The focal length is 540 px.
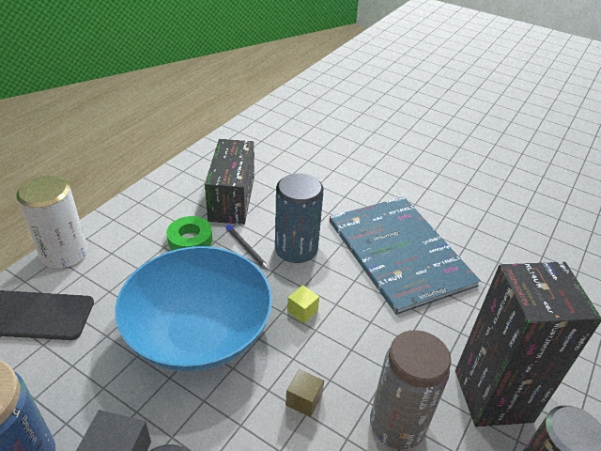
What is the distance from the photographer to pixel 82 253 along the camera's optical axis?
0.78 m

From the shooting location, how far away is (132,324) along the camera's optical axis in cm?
67.5

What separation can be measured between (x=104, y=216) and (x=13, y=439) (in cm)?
42.9

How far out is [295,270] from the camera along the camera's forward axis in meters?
0.80

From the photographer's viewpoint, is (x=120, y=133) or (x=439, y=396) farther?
(x=120, y=133)

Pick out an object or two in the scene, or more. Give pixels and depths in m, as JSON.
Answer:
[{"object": "bowl", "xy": [193, 308], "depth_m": 0.729}, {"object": "cube", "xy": [302, 303], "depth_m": 0.710}, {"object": "book", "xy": [403, 255], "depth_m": 0.814}, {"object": "can", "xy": [298, 217], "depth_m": 0.742}]

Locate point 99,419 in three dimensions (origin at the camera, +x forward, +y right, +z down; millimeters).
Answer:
(563, -209, 201)

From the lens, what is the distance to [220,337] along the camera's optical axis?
696 millimetres

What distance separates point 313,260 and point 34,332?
0.39 meters

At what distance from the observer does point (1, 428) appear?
47.7cm

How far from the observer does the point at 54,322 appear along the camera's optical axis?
0.70 metres

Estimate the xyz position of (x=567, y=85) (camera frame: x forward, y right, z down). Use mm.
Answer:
(1287, 633, -333)

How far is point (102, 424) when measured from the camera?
1.835 feet

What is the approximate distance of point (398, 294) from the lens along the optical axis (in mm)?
755

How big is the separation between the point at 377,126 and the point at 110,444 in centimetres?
78.4

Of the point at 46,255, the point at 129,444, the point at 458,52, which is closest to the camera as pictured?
the point at 129,444

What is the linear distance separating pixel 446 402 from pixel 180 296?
367mm

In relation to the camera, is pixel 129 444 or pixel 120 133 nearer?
pixel 129 444
